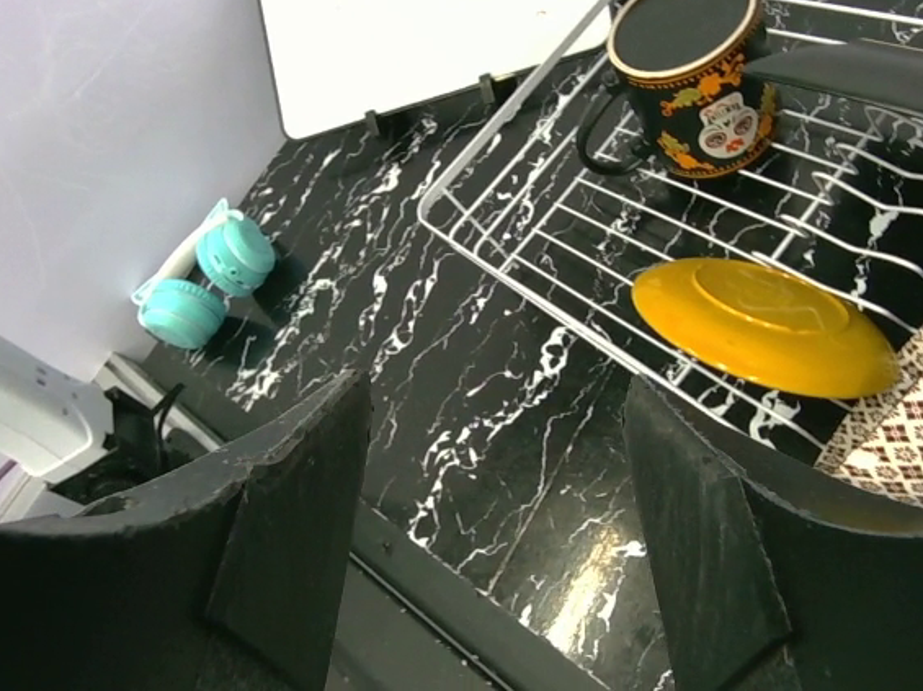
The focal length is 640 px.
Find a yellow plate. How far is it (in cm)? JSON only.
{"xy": [765, 325], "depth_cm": 33.0}
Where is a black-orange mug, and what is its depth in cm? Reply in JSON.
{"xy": [696, 62], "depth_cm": 40.5}
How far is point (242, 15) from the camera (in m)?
0.796
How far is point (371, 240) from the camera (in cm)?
68.3
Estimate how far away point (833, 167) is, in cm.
45.8
